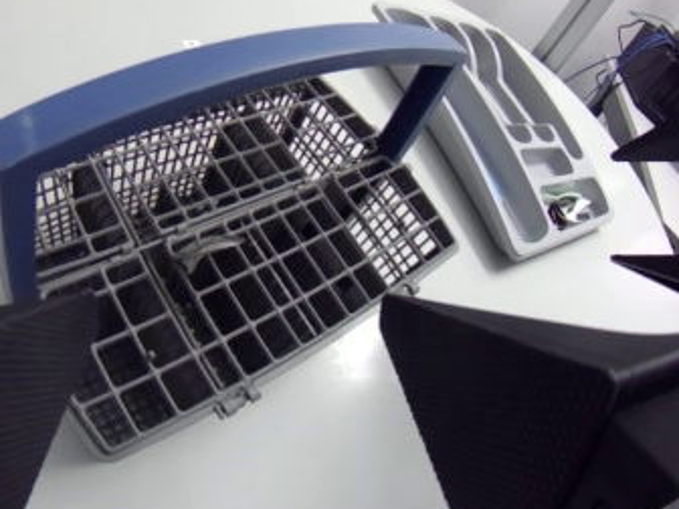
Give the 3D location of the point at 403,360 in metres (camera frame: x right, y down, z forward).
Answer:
(0.015, 0.024, 0.102)

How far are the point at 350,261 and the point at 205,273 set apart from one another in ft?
0.250

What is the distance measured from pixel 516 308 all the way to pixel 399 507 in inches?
9.13

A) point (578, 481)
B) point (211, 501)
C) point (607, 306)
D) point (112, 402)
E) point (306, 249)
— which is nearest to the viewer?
point (578, 481)

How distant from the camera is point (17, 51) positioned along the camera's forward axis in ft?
1.065

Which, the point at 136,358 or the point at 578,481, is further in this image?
the point at 136,358

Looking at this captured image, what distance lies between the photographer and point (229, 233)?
201 mm

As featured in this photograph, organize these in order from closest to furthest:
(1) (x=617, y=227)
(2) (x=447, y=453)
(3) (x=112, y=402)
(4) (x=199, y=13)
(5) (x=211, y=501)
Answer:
(2) (x=447, y=453) < (3) (x=112, y=402) < (5) (x=211, y=501) < (4) (x=199, y=13) < (1) (x=617, y=227)

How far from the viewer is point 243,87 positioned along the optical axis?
0.379ft

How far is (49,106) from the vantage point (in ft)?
0.291

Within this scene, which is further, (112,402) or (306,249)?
(306,249)

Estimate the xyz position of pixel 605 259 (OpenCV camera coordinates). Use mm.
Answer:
(380, 20, 574)

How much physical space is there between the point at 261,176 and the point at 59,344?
0.167 metres

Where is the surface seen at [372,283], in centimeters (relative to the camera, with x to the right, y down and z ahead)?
(1.7, 1.5, 23.1)

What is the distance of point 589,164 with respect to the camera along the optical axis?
596 mm

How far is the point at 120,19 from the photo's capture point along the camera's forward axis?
402 mm

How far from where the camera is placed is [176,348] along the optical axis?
0.553ft

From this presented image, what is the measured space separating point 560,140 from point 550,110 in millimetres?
82

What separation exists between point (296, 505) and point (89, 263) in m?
0.206

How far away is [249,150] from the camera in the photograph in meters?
0.228

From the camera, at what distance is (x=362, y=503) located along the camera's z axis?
0.942 feet

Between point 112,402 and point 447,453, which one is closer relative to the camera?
point 447,453

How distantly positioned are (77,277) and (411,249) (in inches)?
6.71
